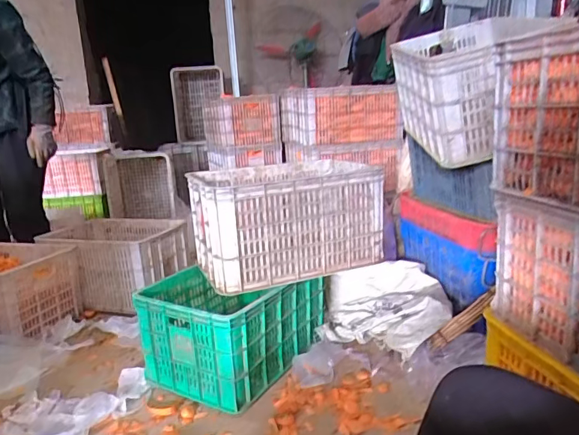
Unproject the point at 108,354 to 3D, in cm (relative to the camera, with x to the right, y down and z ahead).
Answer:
(-56.3, 42.5, 140.4)

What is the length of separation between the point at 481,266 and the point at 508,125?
1.963 feet

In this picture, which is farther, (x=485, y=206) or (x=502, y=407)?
(x=485, y=206)

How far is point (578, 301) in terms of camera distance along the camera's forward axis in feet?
2.32

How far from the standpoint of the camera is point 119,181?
2.63 m

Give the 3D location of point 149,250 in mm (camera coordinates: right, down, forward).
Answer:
(-509, 119, 1639)

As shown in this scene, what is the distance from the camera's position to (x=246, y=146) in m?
2.35

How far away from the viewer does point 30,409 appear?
3.717ft

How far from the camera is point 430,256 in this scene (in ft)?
4.96

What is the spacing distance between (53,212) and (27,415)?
1.37m

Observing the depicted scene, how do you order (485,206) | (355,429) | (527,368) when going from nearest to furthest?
(527,368) → (355,429) → (485,206)

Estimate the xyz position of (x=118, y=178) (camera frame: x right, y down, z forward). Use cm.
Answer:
(-98.6, -22.3, 260.7)

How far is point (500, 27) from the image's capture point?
152.6 centimetres

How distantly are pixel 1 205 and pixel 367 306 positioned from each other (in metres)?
1.57

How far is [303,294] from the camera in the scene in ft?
4.21

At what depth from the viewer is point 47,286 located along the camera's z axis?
5.091 feet

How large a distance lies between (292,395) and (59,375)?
689 millimetres

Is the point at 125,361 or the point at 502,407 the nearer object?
the point at 502,407

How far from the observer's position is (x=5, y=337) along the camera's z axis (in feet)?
4.57

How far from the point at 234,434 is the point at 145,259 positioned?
818 mm

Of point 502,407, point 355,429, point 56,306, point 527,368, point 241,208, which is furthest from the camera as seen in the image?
point 56,306

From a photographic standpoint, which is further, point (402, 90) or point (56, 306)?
point (56, 306)

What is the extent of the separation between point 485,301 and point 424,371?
26.2 cm
